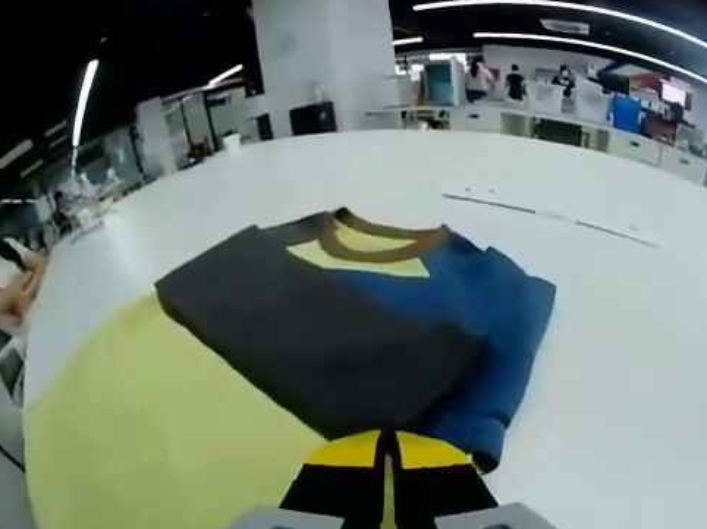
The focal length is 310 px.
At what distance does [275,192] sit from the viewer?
0.54 m

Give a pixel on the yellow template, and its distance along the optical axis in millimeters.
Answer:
[160, 452], 135 millimeters

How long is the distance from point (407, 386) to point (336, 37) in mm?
3050

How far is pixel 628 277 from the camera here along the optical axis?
0.19m

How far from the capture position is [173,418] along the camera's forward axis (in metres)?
0.16

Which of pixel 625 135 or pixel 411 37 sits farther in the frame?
pixel 411 37

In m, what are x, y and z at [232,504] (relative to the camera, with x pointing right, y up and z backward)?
(-0.063, -0.112, -0.108)

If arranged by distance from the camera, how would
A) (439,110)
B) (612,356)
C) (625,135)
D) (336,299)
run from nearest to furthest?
1. (612,356)
2. (336,299)
3. (625,135)
4. (439,110)

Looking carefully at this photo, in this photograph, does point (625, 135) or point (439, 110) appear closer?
point (625, 135)

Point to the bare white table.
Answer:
[659,356]

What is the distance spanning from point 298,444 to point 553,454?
0.416 feet

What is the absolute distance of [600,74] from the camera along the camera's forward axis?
130.01 inches

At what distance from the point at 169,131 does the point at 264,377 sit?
6795 millimetres

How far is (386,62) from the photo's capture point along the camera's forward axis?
2.81 meters

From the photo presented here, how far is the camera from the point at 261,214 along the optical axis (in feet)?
1.46

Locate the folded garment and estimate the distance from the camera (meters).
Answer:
[358, 324], 0.201 meters

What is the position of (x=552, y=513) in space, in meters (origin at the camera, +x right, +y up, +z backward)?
(0.082, -0.104, -0.078)

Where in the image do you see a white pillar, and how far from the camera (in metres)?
[314,40], 2.349 metres

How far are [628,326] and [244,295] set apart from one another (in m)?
0.30

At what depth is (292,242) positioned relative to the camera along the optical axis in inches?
13.01

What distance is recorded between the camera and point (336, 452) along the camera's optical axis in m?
0.09
